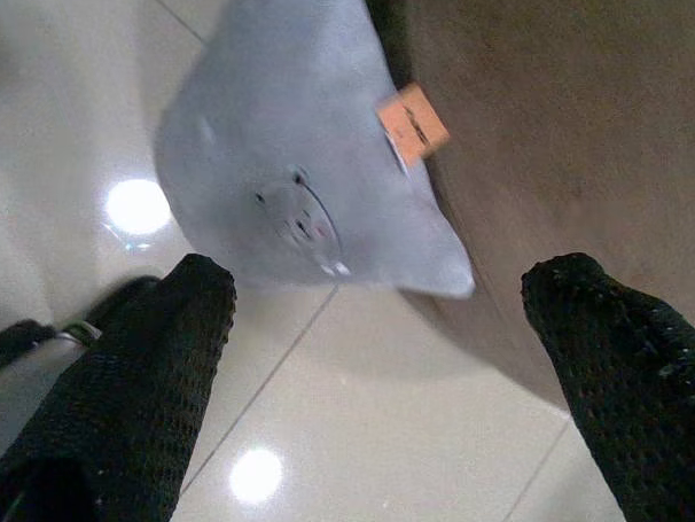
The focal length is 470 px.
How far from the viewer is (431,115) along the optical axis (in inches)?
12.24

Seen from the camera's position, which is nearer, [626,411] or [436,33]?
[626,411]

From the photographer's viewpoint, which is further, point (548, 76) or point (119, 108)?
point (119, 108)

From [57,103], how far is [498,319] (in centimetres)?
59.4

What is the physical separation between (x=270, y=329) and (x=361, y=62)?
1.531 feet

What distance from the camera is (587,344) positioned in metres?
0.08

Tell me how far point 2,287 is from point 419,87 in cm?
57.6

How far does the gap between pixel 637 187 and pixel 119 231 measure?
1.921 feet

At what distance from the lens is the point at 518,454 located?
0.85 metres

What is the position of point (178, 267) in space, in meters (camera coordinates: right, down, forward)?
(-0.036, 0.001, 0.099)

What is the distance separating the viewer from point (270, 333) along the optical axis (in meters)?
0.69

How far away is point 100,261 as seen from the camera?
0.62 metres

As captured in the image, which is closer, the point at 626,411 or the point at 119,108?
the point at 626,411

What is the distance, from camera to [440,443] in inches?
31.08

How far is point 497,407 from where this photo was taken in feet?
2.70

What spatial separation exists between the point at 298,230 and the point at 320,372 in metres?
0.39

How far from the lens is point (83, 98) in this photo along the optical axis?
23.50 inches

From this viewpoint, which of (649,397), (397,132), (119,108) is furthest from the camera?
(119,108)

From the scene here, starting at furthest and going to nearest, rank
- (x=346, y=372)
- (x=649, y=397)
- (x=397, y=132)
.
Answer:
(x=346, y=372) > (x=397, y=132) > (x=649, y=397)

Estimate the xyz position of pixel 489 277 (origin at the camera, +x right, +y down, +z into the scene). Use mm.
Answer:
(119, 13, 391)

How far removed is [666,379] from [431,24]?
0.33 metres

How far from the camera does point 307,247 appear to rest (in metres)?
0.37

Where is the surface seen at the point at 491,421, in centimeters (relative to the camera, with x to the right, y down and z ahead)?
(25.3, 28.1, 82.1)
